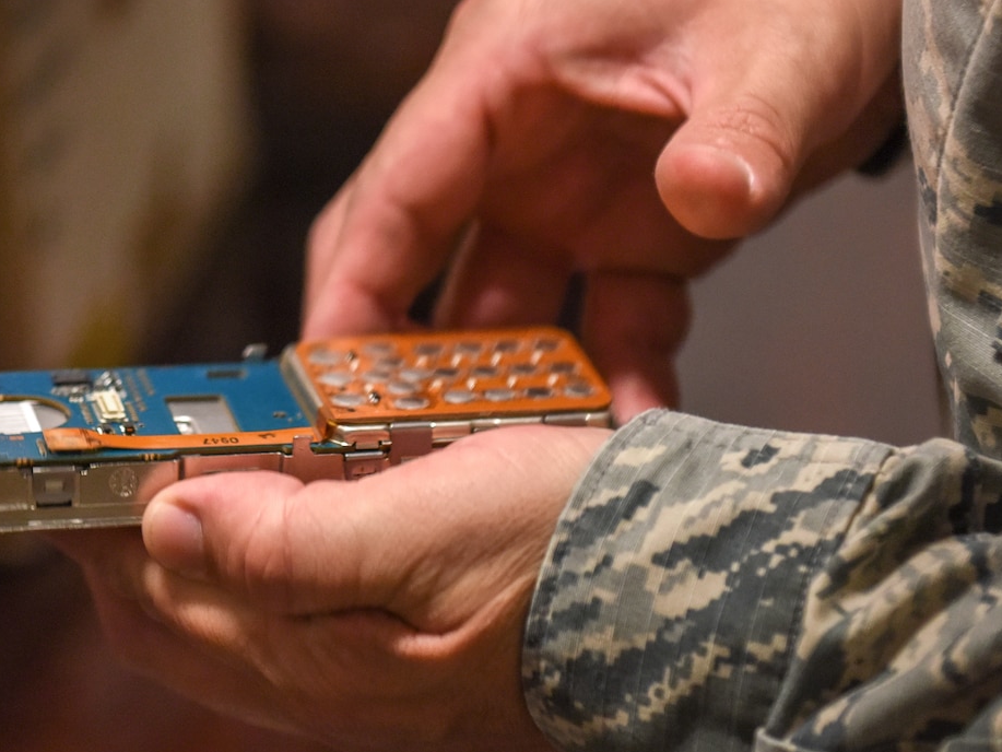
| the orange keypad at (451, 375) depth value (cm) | 54.3 |
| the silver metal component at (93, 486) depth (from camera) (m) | 0.497 |
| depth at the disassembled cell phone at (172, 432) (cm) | 50.8 |
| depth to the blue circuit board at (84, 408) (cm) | 51.4 |
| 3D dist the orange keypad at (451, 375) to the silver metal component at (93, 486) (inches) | 3.6 |
